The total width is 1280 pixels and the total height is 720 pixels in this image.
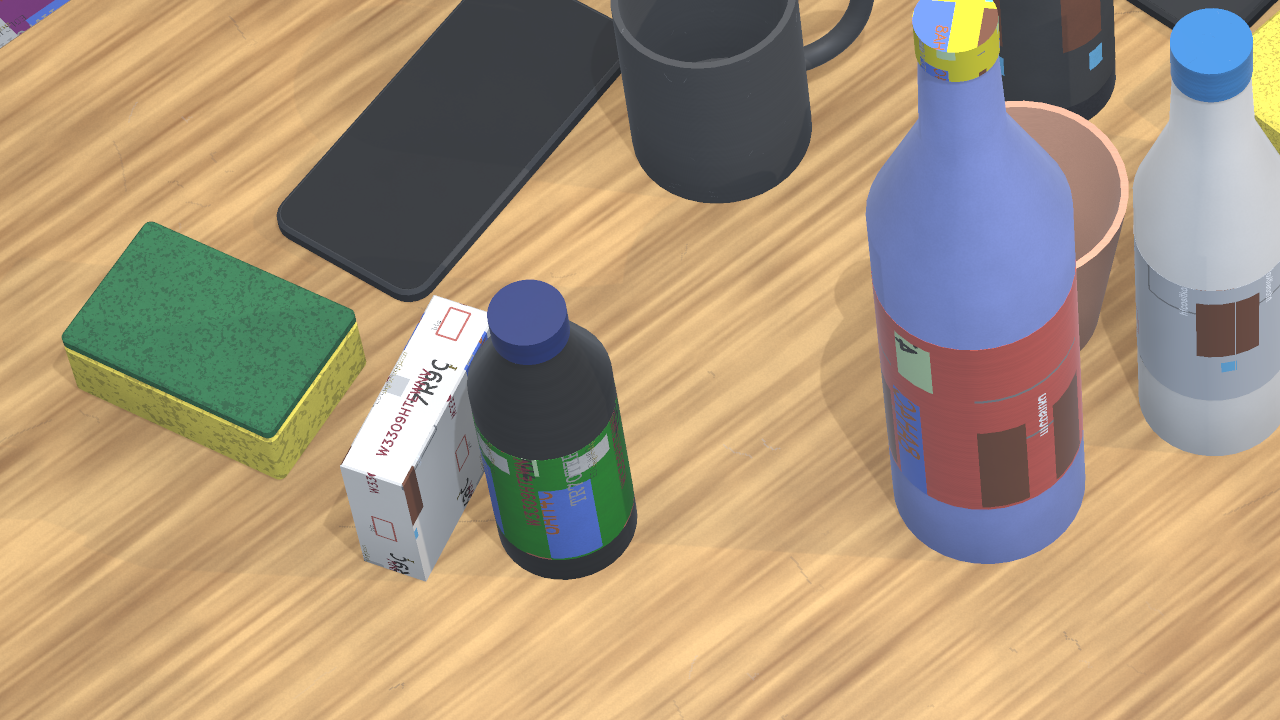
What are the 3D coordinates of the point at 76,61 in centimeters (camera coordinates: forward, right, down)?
(226.9, -24.0, -12.7)

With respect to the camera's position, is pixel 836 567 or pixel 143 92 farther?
pixel 143 92

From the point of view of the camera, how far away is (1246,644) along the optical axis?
6.747 ft

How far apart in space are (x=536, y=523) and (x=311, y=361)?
0.407 ft

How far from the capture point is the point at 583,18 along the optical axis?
2246 mm

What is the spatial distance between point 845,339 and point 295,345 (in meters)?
0.222

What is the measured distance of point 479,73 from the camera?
2.235 m

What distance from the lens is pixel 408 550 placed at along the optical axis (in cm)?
209.1

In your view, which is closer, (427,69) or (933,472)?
(933,472)

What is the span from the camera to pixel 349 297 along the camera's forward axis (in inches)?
86.12

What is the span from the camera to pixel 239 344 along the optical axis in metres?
2.134

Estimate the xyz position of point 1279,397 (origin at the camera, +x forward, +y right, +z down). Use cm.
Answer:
(209.4, 25.1, 1.5)

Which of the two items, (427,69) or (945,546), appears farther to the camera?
(427,69)

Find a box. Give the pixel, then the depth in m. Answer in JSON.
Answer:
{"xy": [419, 445], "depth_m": 2.058}

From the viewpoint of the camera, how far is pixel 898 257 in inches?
76.34

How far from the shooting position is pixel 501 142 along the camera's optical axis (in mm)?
2214

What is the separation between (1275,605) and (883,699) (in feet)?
0.513

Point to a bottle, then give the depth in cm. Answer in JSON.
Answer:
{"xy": [976, 307], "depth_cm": 194.1}

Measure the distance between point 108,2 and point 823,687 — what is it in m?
0.466
